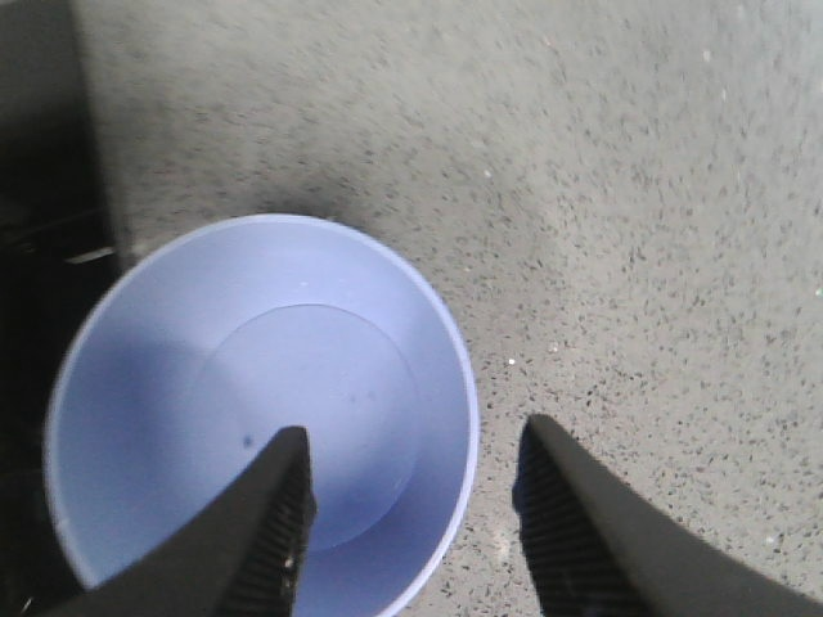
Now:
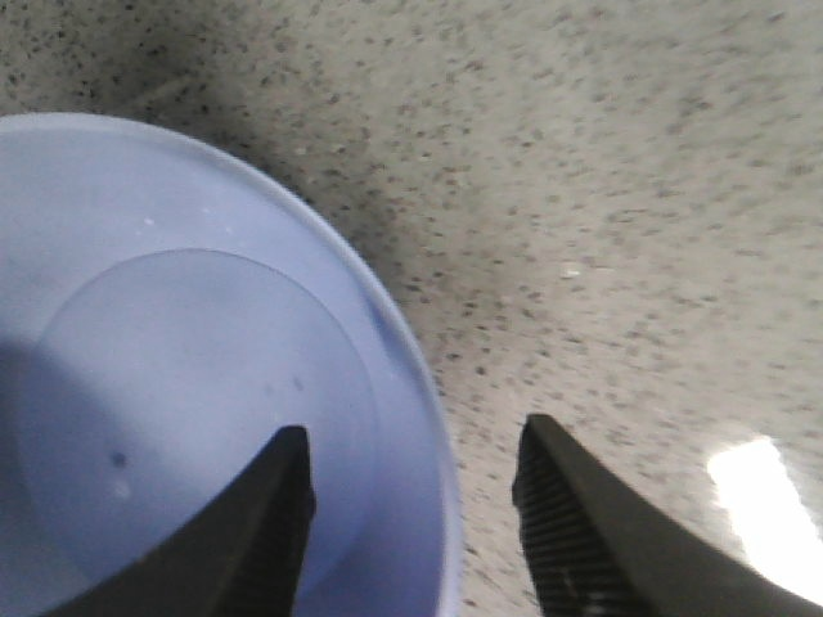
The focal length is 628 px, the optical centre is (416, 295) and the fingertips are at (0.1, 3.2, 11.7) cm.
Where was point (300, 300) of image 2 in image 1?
[383, 343]
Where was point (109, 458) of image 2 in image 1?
[242, 438]
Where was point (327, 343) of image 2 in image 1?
[396, 373]
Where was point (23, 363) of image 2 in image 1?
[200, 366]
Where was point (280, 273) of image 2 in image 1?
[374, 325]
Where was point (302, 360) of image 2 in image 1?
[377, 382]
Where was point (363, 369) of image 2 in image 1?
[417, 392]
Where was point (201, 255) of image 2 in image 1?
[328, 308]
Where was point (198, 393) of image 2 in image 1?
[309, 396]
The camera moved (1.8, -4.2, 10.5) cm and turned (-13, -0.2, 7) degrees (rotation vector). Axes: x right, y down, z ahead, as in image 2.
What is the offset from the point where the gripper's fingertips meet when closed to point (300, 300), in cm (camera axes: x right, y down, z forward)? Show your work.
In image 1: (383, 343)
Lens distortion: small
Without the rotation = (383, 343) rotated by (13, 0.2, -7) degrees = (382, 204)
Parallax in y = 204 - 300 = -96 px
Pixels from centre = 204 - 295 = -91 px
Depth = (focal length * move down - pixels from centre * move ahead) / parallax = (628 * (-4.2) - (-91) * 10.5) / (-96) = (-2637.6 - (-955.5)) / (-96) = -1682.1 / (-96) = 17.5 cm
Right of the camera = (x - centre x) * depth / focal length = (300 - 416) * 17.5 / 628 = -3.2 cm
Down from the camera = (y - centre y) * depth / focal length = (300 - 295) * 17.5 / 628 = 0.1 cm
From the fingertips = (right, down, depth) - fingertips = (-3.2, 0.1, 17.5) - (0.1, 3.2, 11.7) = (-3.3, -3.1, 5.8) cm
Between the fingers? no
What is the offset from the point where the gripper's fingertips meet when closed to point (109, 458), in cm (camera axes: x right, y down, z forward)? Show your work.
In image 1: (242, 438)
Lens distortion: small
Without the rotation = (242, 438) rotated by (13, 0.2, -7) degrees = (259, 313)
Parallax in x = 259 - 109 = 150 px
Pixels from centre = 259 - 416 = -157 px
Depth = (focal length * move right - pixels from centre * move ahead) / parallax = (628 * 1.8 - (-157) * 10.5) / 150 = (1130.4 - (-1648.5)) / 150 = 2778.9 / 150 = 18.5 cm
Right of the camera: about -8.9 cm
Down from the camera: about 4.7 cm
From the fingertips = (right, down, depth) - fingertips = (-8.9, 4.7, 18.5) - (0.1, 3.2, 11.7) = (-9.0, 1.5, 6.8) cm
Between the fingers? no
